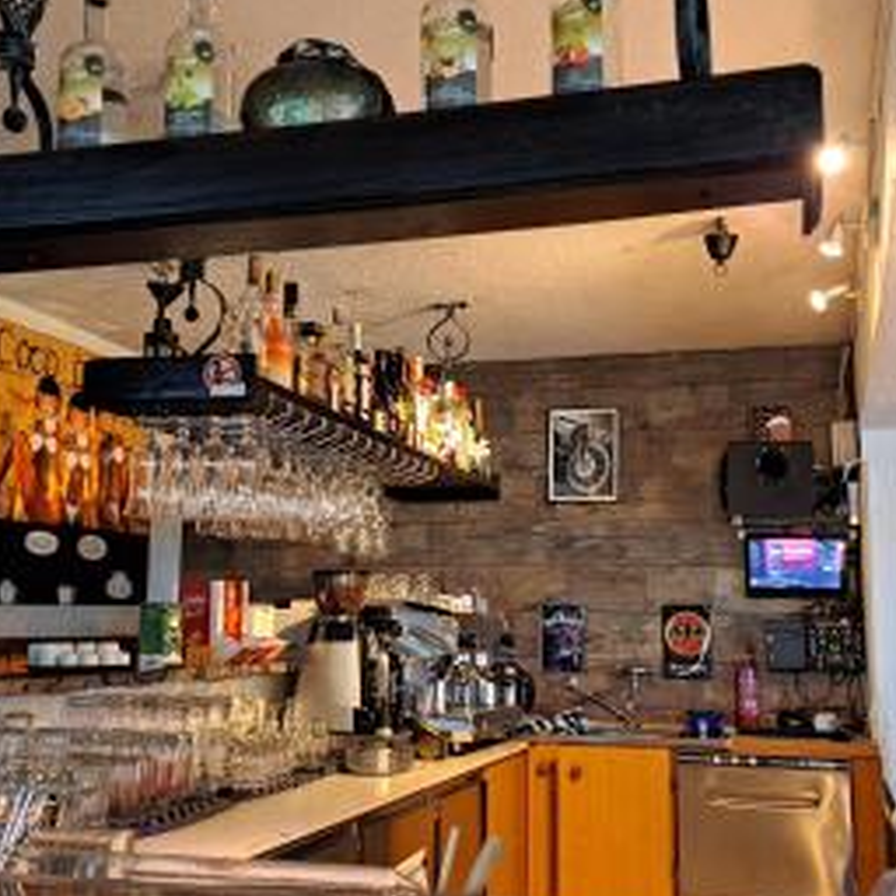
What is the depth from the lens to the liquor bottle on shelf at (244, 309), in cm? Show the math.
Opposite edges: (252, 255), (244, 354)
Physical size across the view ≈ 29.7 cm
Size in the image = √((252 − 244)² + (354 − 255)²) = 99 px
Focal length ≈ 1140 px
Distance from the camera = focal length × physical size ÷ size in the image = 1140 × 29.7 ÷ 99 = 342.0 cm
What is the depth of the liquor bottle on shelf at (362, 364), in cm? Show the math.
Opposite edges: (356, 320), (366, 420)
Physical size across the view ≈ 33.3 cm
Size in the image = √((366 − 356)² + (420 − 320)²) = 100 px
Distance from the camera = focal length × physical size ÷ size in the image = 1140 × 33.3 ÷ 100 = 379.6 cm
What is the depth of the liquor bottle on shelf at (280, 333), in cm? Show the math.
Opposite edges: (274, 267), (270, 378)
Physical size across the view ≈ 32.9 cm
Size in the image = √((274 − 270)² + (378 − 267)²) = 111 px
Distance from the camera = focal length × physical size ÷ size in the image = 1140 × 32.9 ÷ 111 = 337.9 cm
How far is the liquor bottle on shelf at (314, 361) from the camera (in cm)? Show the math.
Opposite edges: (310, 319), (312, 397)
Physical size across the view ≈ 24.5 cm
Size in the image = √((312 − 310)² + (397 − 319)²) = 78 px
Distance from the camera = focal length × physical size ÷ size in the image = 1140 × 24.5 ÷ 78 = 358.1 cm
